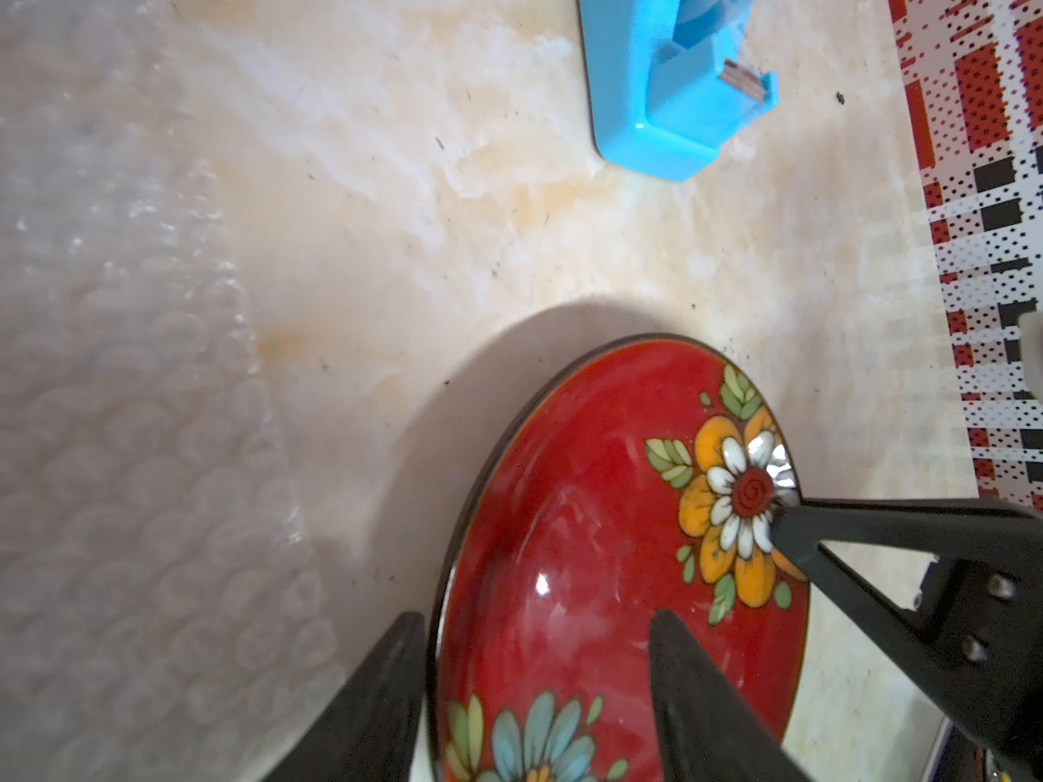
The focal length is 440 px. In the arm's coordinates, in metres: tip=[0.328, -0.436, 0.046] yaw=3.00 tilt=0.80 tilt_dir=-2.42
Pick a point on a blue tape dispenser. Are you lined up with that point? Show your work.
Blue tape dispenser: at (674, 96)
Spot straight below the gripper: (488, 605)
Offset right in the image ≈ 0.050 m
Offset up in the image ≈ 0.137 m
Image right, in the arm's axes = (cos(yaw), sin(yaw)) = (cos(3.00), sin(3.00)) = (-0.990, 0.141)
Image up, in the arm's axes = (-sin(yaw), cos(yaw)) = (-0.141, -0.990)
Move = offset right × image right + offset up × image up = 0.050 × (-0.990, 0.141) + 0.137 × (-0.141, -0.990) = (-0.069, -0.129) m
New position = tip + move = (0.328, -0.436) + (-0.069, -0.129) = (0.259, -0.565) m
Distance to move = √((-0.069)² + (-0.129)²) = 0.146 m
Lined up (within 0.02 m)? 0.146 ≥ 0.02, so no
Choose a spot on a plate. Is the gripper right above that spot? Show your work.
Plate: at (639, 470)
Spot straight below the gripper: (488, 605)
Offset right in the image ≈ 0.056 m
Offset up in the image ≈ 0.029 m
Image right, in the arm's axes = (cos(yaw), sin(yaw)) = (cos(3.00), sin(3.00)) = (-0.990, 0.141)
Image up, in the arm's axes = (-sin(yaw), cos(yaw)) = (-0.141, -0.990)
Move = offset right × image right + offset up × image up = 0.056 × (-0.990, 0.141) + 0.029 × (-0.141, -0.990) = (-0.060, -0.021) m
New position = tip + move = (0.328, -0.436) + (-0.060, -0.021) = (0.268, -0.457) m
Distance to move = √((-0.060)² + (-0.021)²) = 0.064 m
Lined up (within 0.02 m)? 0.064 ≥ 0.02, so no
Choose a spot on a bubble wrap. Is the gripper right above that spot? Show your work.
Bubble wrap: at (122, 644)
Spot straight below the gripper: (488, 605)
Offset right in the image ≈ -0.071 m
Offset up in the image ≈ 0.004 m
Image right, in the arm's axes = (cos(yaw), sin(yaw)) = (cos(3.00), sin(3.00)) = (-0.990, 0.141)
Image up, in the arm's axes = (-sin(yaw), cos(yaw)) = (-0.141, -0.990)
Move = offset right × image right + offset up × image up = -0.071 × (-0.990, 0.141) + 0.004 × (-0.141, -0.990) = (0.070, -0.014) m
New position = tip + move = (0.328, -0.436) + (0.070, -0.014) = (0.398, -0.450) m
Distance to move = √(0.070² + (-0.014)²) = 0.071 m
Lined up (within 0.02 m)? 0.071 ≥ 0.02, so no
